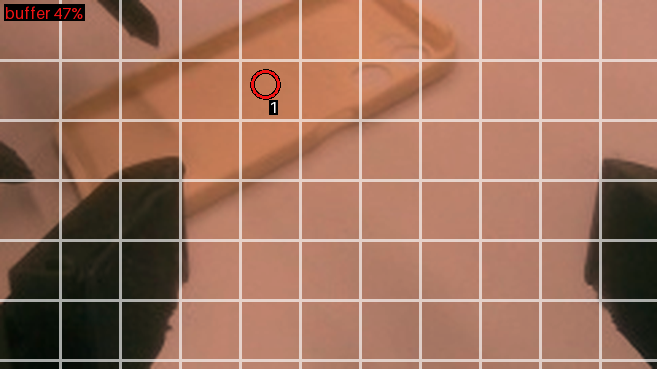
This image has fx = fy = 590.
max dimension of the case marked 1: 6.7 in
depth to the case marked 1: 10.3 in
